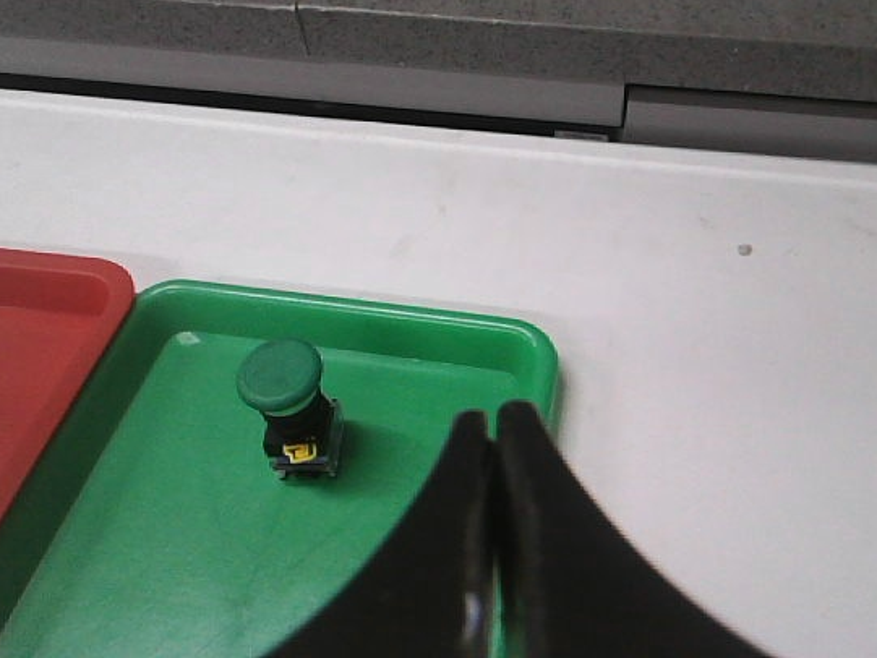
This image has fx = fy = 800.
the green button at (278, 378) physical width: 0.037 metres
